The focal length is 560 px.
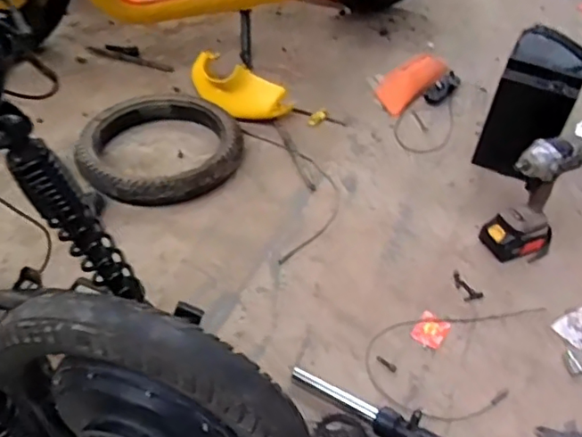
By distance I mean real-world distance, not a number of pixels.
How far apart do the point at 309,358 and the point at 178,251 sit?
0.348m

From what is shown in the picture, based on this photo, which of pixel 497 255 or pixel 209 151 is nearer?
pixel 497 255

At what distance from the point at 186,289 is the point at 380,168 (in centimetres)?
55.4

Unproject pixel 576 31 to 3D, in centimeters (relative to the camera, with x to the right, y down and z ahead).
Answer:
(98.5, -64.5, 194.0)

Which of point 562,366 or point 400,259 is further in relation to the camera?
point 400,259

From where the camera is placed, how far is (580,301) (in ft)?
3.413

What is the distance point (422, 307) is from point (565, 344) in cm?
25.1

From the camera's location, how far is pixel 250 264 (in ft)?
3.587

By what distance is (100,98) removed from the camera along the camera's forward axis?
4.768 feet

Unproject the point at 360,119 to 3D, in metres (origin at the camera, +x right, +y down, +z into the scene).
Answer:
(0.182, -0.260, 1.471)

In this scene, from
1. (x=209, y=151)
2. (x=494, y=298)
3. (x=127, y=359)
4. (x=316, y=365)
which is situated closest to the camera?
(x=127, y=359)

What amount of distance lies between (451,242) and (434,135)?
15.12 inches

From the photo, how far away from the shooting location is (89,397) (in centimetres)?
60.1

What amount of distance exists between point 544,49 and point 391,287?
1.983ft

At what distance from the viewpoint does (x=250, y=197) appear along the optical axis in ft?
3.984

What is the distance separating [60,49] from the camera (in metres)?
1.641

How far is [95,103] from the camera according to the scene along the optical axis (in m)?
1.444

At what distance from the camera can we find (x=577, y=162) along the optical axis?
0.997 metres

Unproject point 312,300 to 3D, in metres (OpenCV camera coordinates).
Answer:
(0.039, 0.149, 1.027)

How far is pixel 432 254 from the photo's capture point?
113.7 centimetres

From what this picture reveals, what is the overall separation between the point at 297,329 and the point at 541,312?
445mm

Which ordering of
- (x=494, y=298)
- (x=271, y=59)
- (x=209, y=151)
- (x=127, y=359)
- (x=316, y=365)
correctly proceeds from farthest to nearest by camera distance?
(x=271, y=59) → (x=209, y=151) → (x=494, y=298) → (x=316, y=365) → (x=127, y=359)

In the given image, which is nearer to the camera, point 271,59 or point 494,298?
point 494,298
